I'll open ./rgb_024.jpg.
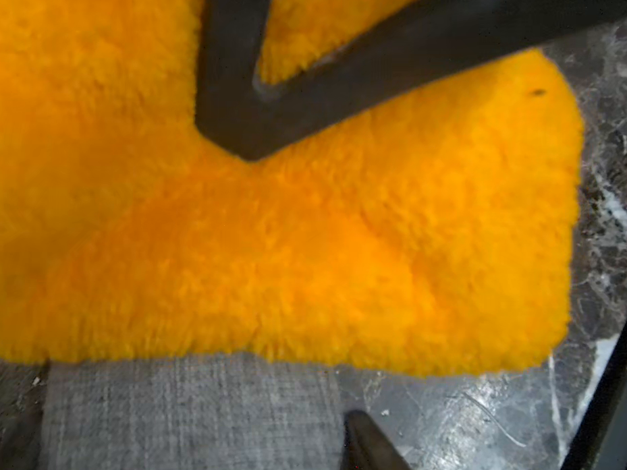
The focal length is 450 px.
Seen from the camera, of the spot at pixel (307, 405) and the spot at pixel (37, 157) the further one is the spot at pixel (307, 405).
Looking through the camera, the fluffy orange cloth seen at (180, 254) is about 79 mm away.
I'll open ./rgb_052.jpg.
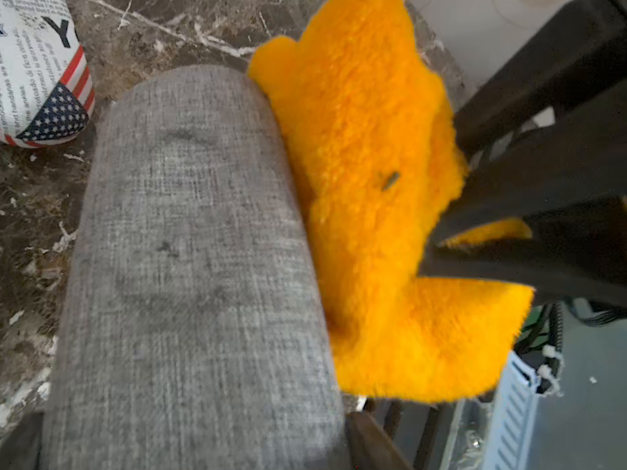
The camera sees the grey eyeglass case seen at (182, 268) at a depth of 99 mm.
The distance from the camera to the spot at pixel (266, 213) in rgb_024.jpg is 86 mm.
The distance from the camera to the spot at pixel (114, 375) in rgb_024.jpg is 82 mm.
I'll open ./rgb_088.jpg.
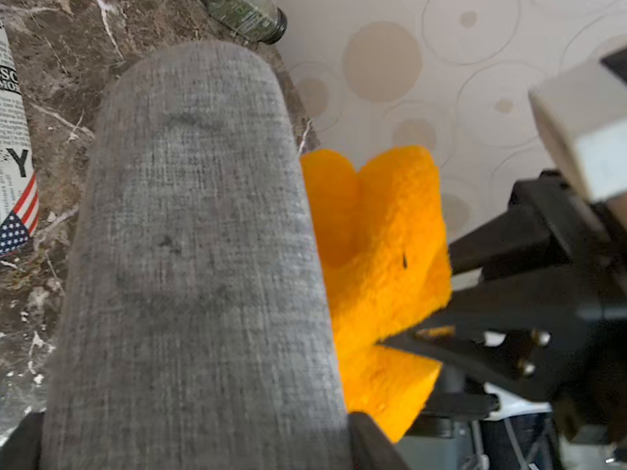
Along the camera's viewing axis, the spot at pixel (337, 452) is 89 mm out.
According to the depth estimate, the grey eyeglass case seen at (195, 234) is 98 mm from the camera.
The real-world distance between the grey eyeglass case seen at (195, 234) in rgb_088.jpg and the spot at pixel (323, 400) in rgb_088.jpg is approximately 40 mm.
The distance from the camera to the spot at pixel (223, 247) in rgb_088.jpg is 98 mm.
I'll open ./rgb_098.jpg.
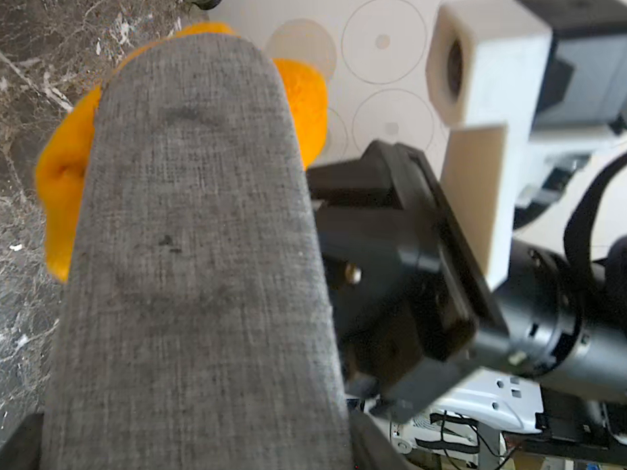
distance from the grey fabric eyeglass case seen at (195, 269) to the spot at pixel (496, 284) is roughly 128 mm
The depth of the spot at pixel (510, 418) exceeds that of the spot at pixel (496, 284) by 272 mm.
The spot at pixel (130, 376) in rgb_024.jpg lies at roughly 82 mm from the camera.
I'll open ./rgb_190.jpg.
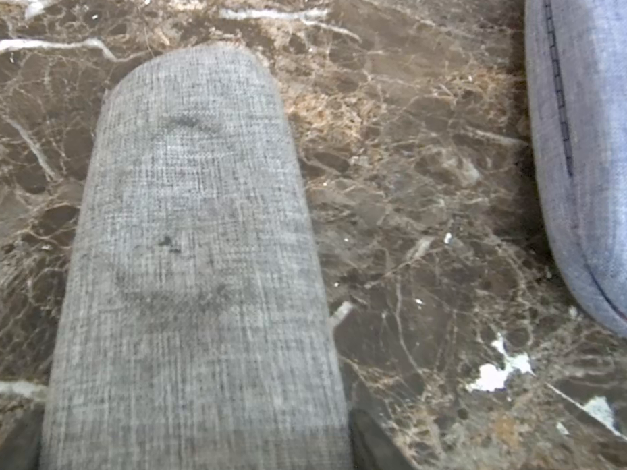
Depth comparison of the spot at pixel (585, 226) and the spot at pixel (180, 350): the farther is the spot at pixel (585, 226).
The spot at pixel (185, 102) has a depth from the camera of 119 mm.
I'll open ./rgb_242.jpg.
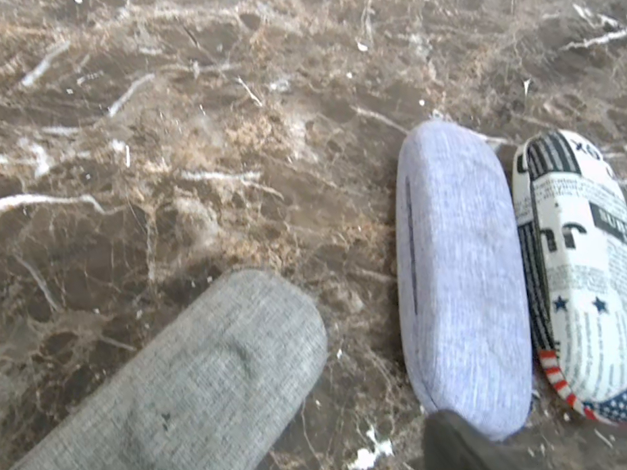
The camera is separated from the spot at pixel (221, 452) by 179 mm.
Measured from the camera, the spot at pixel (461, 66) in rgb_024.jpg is 70 mm away.
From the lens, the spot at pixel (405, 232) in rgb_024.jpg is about 88 mm away.
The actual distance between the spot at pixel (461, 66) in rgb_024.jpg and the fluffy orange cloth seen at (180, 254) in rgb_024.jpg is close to 52 mm.
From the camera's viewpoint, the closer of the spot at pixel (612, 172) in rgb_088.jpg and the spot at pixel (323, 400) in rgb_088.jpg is the spot at pixel (323, 400) in rgb_088.jpg.
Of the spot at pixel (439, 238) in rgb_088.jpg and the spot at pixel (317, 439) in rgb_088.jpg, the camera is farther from the spot at pixel (439, 238) in rgb_088.jpg.
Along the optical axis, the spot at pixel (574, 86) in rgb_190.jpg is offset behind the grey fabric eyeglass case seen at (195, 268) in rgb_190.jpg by 84 mm.
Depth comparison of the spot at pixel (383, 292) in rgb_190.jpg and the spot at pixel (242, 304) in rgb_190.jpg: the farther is the spot at pixel (383, 292) in rgb_190.jpg.
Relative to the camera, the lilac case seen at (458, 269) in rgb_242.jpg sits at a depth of 250 mm.
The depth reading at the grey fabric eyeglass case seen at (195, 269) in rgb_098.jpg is 95 mm.
